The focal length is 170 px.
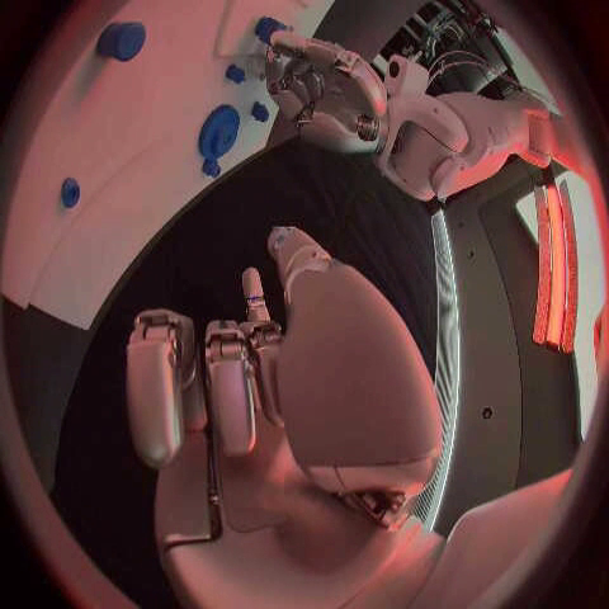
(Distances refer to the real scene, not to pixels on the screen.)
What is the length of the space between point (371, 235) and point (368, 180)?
50.6 centimetres

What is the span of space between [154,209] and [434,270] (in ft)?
7.20

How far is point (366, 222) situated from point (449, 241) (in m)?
1.57

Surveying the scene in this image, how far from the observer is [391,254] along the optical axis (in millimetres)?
1133

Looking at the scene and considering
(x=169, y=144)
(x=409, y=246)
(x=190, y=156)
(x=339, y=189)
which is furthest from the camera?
(x=409, y=246)

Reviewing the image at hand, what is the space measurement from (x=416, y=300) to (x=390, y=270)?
378mm

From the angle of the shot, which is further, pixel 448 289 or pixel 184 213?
pixel 448 289

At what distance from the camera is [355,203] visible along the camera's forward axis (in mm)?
1052

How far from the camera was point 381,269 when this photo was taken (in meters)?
1.03

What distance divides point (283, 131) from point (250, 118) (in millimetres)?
154

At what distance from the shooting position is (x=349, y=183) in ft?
3.55

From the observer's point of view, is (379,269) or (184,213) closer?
(184,213)

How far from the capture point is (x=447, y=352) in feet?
4.00

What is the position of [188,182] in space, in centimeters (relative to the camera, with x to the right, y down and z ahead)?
(-15.2, -13.3, 18.4)

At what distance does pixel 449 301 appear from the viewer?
1.38m

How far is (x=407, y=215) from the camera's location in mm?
1490

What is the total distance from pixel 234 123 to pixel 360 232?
3.191 feet

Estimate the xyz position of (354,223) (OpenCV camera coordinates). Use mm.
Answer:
(336, -393, 989)

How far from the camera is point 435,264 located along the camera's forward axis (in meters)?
1.63

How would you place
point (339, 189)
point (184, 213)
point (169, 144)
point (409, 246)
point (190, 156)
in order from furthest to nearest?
point (409, 246), point (339, 189), point (184, 213), point (190, 156), point (169, 144)

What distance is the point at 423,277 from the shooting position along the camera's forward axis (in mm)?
1352

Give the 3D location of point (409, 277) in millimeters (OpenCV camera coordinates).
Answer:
(864, -168, 1203)

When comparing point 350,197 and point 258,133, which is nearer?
point 258,133
